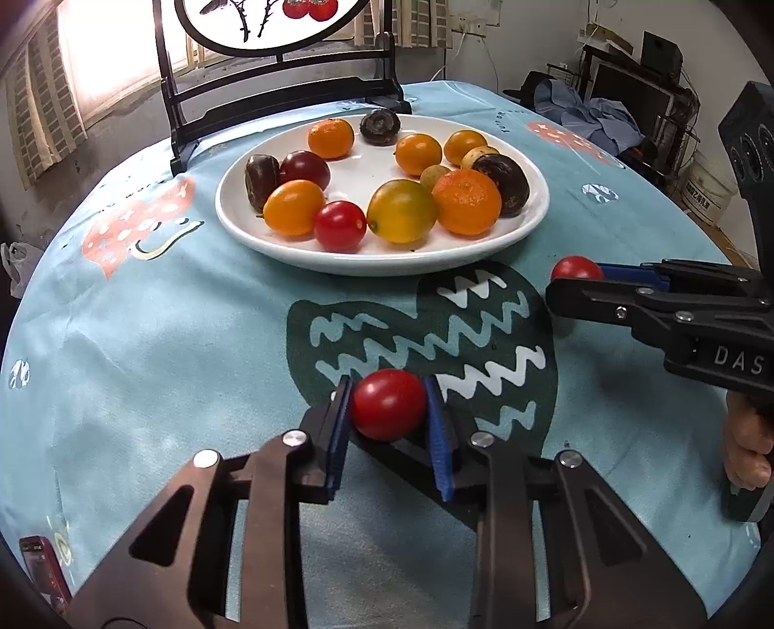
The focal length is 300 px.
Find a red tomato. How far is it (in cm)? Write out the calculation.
Position in the image: (339, 226)
Endpoints: (314, 225), (367, 228)
Span in the image = √((367 - 314)² + (228 - 225)²) = 53 px
True span ≈ 3.0 cm
Distance from the camera = focal length × true span / span in the image = 300 × 3.0 / 53 = 17.0 cm
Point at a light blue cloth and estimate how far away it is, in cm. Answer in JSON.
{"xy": [145, 338], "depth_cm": 13.8}
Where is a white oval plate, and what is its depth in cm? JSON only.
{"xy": [532, 218], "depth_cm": 15.7}
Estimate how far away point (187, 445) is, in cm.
10.6
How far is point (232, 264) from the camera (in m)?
0.17
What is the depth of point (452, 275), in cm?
17.1
